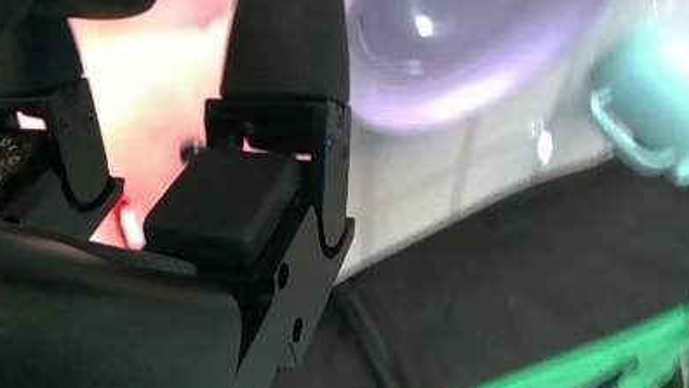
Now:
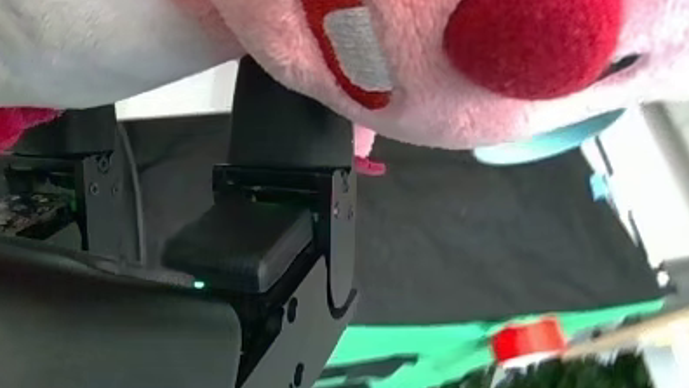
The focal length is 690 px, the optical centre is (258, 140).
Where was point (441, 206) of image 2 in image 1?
[602, 222]
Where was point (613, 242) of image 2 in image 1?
out of view
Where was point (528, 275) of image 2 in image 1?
out of view
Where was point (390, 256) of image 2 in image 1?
[582, 280]
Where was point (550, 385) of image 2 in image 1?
out of view
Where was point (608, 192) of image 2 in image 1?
out of view
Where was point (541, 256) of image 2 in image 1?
out of view
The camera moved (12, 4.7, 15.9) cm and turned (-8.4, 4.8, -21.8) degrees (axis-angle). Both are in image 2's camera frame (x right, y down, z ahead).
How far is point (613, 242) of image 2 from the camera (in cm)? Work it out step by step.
Match in image 1: out of view, so can't triangulate
Depth by eye ≈ 83.0 cm
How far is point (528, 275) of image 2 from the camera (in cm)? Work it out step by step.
Match in image 1: out of view, so can't triangulate
Depth by eye ≈ 79.5 cm
